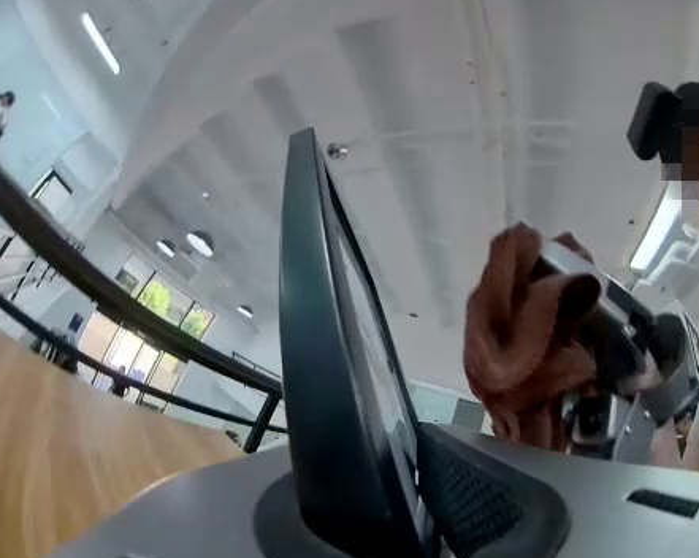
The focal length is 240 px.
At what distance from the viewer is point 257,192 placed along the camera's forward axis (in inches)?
188.66

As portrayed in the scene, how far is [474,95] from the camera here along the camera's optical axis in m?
1.79

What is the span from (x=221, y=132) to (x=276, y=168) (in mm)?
1295

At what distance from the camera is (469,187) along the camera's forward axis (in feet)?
8.65

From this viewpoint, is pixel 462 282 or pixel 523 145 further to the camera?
pixel 462 282

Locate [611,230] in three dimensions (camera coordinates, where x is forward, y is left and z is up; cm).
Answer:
(176.2, -294.2, 68.8)

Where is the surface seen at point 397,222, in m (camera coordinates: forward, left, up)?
(3.786, -0.738, 0.916)

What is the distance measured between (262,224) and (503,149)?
16.131 feet

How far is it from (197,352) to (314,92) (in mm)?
3202

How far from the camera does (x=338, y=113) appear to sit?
281.6 centimetres

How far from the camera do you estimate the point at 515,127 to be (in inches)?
70.21

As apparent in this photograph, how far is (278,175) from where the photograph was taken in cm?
421.3

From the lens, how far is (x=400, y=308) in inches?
234.50

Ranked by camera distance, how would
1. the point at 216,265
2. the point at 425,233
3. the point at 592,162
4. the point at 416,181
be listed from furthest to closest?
the point at 216,265
the point at 425,233
the point at 416,181
the point at 592,162

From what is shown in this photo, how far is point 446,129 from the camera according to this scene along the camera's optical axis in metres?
2.27

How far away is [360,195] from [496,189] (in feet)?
6.70

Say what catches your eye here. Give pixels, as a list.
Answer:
- cloth (515, 335)

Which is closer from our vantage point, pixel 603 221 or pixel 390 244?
pixel 603 221
